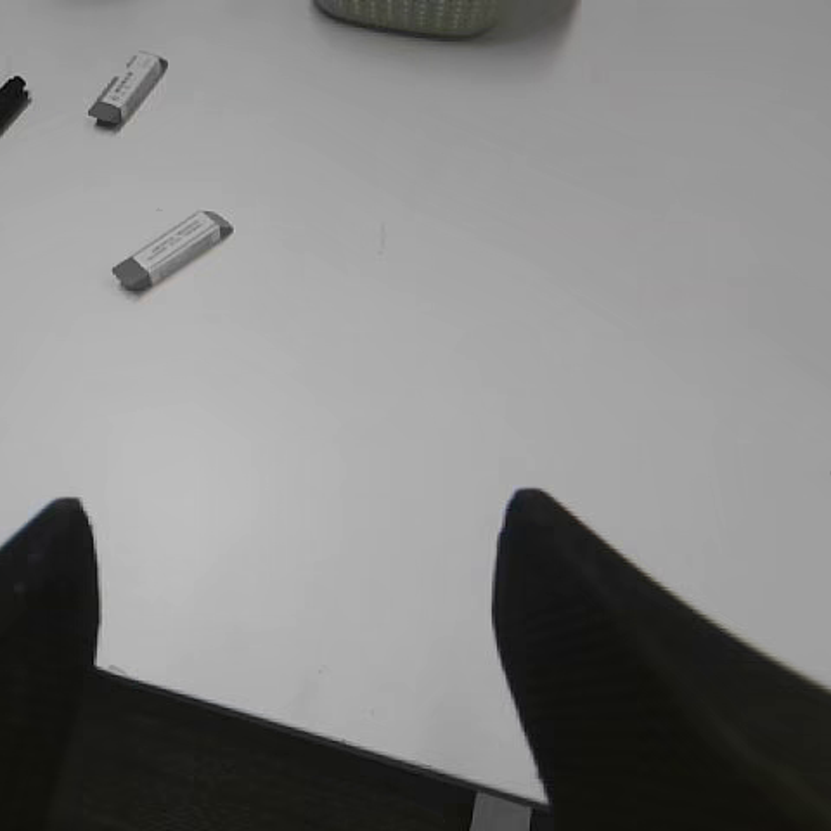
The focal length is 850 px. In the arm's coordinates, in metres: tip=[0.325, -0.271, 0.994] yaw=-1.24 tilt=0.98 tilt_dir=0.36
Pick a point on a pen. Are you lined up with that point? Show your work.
Pen: at (11, 99)
Where the gripper would land if lowered straight down: (324, 772)
Error right in the picture ≈ -0.162 m
Error up in the picture ≈ 0.344 m
Picture right, in the arm's axes = (cos(yaw), sin(yaw)) = (cos(-1.24), sin(-1.24)) = (0.325, -0.946)
Picture up, in the arm's axes = (-sin(yaw), cos(yaw)) = (0.946, 0.325)
Move = error right · picture right + error up · picture up = -0.162 · (0.325, -0.946) + 0.344 · (0.946, 0.325) = (0.273, 0.265) m
Goal = tip + move = (0.325, -0.271) + (0.273, 0.265) = (0.598, -0.006) m
Distance to move = √(0.273² + 0.265²) = 0.380 m
Lined up (within 0.02 m)? 0.380 ≥ 0.02, so no
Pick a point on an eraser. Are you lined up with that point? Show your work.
Eraser: at (187, 241)
Where the gripper would land if lowered straight down: (324, 772)
Error right in the picture ≈ -0.059 m
Error up in the picture ≈ 0.239 m
Picture right, in the arm's axes = (cos(yaw), sin(yaw)) = (cos(-1.24), sin(-1.24)) = (0.325, -0.946)
Picture up, in the arm's axes = (-sin(yaw), cos(yaw)) = (0.946, 0.325)
Move = error right · picture right + error up · picture up = -0.059 · (0.325, -0.946) + 0.239 · (0.946, 0.325) = (0.207, 0.133) m
Goal = tip + move = (0.325, -0.271) + (0.207, 0.133) = (0.532, -0.138) m
Distance to move = √(0.207² + 0.133²) = 0.246 m
Lined up (within 0.02 m)? 0.246 ≥ 0.02, so no
